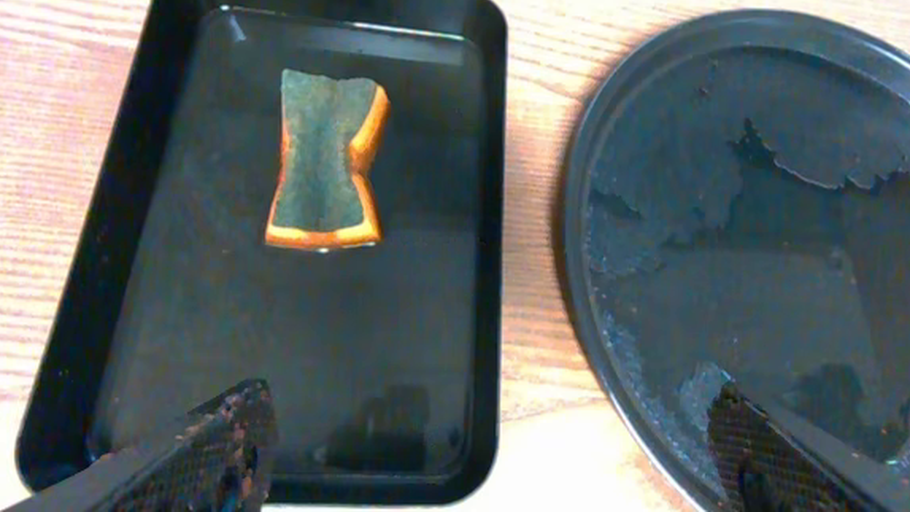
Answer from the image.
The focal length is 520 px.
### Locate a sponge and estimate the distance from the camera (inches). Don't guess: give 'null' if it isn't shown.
(326, 162), 10.3 inches

